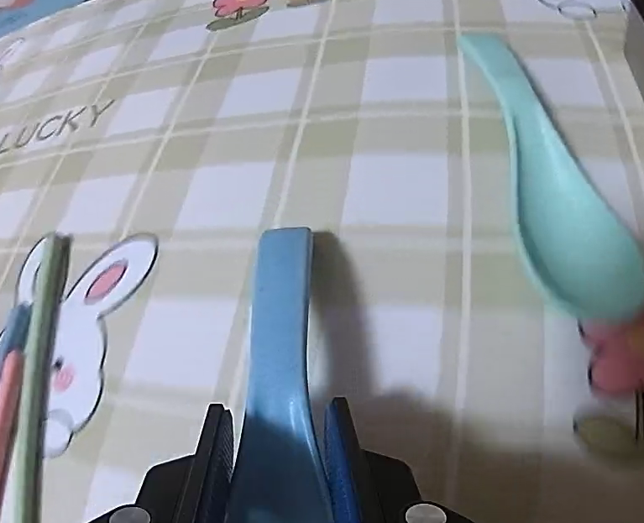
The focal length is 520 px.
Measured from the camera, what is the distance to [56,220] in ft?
0.709

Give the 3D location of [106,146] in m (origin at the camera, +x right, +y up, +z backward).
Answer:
(-0.105, 0.058, -0.237)

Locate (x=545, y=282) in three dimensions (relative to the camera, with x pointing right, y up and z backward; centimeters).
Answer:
(5.9, -0.5, -12.8)

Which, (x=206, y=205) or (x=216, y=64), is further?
(x=216, y=64)

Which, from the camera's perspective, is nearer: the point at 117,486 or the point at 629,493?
the point at 629,493

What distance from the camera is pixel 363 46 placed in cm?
22.8

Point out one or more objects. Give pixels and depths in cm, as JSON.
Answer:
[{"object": "blue spoon", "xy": [275, 403], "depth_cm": 11.2}, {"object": "mint green spoon", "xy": [561, 193], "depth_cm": 14.8}]

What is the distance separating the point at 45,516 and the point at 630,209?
219mm

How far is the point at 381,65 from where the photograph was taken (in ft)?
0.712

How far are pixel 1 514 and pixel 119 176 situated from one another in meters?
0.151

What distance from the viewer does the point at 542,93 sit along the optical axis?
0.188 metres

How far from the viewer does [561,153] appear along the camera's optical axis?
0.153m

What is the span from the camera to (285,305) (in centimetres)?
13.5

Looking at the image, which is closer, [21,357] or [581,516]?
[581,516]

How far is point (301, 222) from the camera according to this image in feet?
0.587

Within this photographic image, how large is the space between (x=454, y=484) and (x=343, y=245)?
0.272ft

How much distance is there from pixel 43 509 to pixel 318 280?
0.396 feet

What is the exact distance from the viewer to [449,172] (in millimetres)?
176
